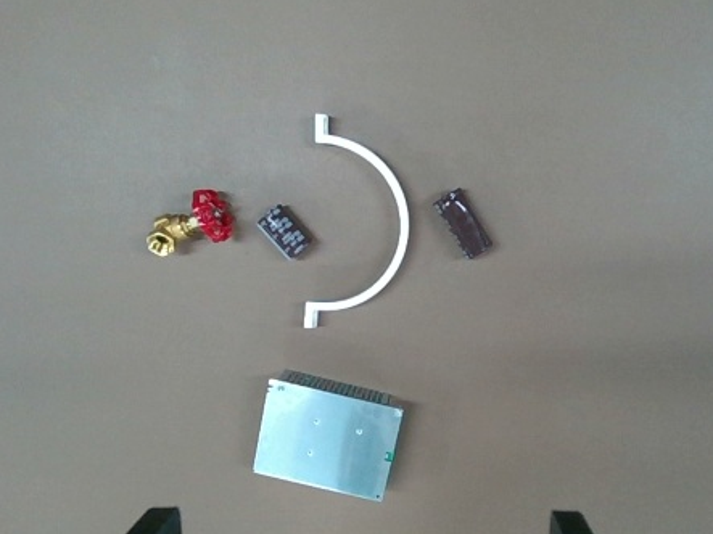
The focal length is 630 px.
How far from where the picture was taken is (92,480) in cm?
66.6

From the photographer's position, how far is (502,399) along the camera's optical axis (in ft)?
1.983

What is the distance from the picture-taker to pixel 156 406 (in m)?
0.648

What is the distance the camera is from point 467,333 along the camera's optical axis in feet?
1.972

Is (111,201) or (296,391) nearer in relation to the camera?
(296,391)

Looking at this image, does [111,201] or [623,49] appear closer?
[623,49]

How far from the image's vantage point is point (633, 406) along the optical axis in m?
0.590

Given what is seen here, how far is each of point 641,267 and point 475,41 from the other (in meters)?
0.261

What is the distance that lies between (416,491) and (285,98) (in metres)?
0.408

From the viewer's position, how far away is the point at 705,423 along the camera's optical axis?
58.3 centimetres

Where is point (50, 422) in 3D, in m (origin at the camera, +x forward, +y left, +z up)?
(0.664, 0.318, -0.163)

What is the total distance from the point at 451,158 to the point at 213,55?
9.43 inches

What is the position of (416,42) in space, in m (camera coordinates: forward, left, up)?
(0.576, -0.055, 0.203)

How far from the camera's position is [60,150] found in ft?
2.060

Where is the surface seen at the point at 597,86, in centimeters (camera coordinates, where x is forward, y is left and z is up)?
(56.1, -21.9, 16.4)

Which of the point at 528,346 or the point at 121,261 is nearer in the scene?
the point at 528,346

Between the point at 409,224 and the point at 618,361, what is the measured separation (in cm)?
24.4

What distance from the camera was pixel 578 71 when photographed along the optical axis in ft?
1.842

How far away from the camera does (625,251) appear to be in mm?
575

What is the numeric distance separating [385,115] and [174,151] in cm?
20.4

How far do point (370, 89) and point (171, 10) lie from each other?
19.6cm
